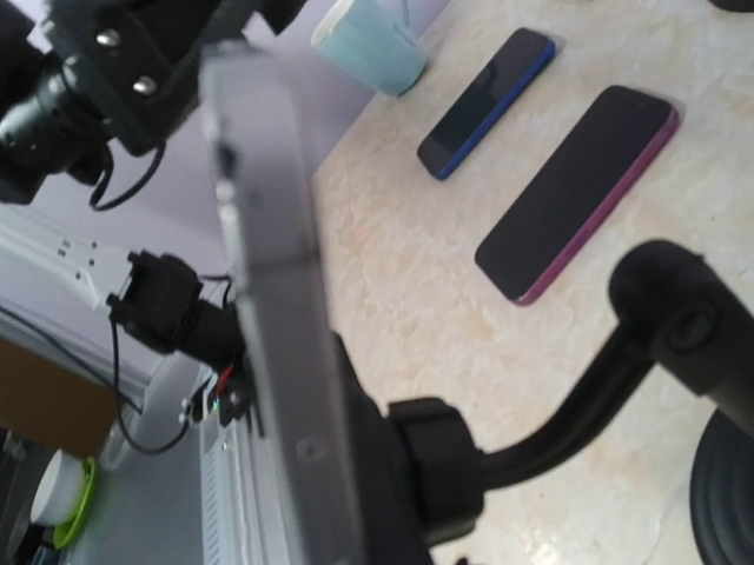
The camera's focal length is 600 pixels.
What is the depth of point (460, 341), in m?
0.37
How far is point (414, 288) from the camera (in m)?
0.44
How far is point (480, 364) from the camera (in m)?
0.35
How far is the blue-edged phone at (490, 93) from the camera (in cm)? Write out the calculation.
Real size: about 14.5 cm
Endpoints: (427, 166), (542, 34)
Apparent size = sqrt((542 - 427)^2 + (166 - 34)^2) = 175 px
Depth = focal length * real size / apparent size = 600 * 14.5 / 175 = 49.7 cm
